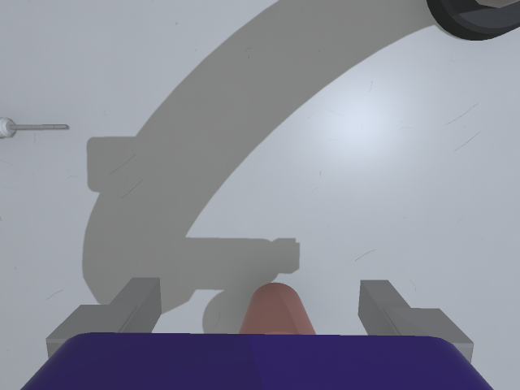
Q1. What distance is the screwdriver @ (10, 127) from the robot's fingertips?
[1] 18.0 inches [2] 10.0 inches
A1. [2]

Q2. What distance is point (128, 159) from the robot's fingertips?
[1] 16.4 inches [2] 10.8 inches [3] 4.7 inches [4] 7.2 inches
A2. [4]

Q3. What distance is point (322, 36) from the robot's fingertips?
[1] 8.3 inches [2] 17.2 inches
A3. [1]

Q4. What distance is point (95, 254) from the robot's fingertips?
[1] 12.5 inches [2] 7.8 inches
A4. [2]

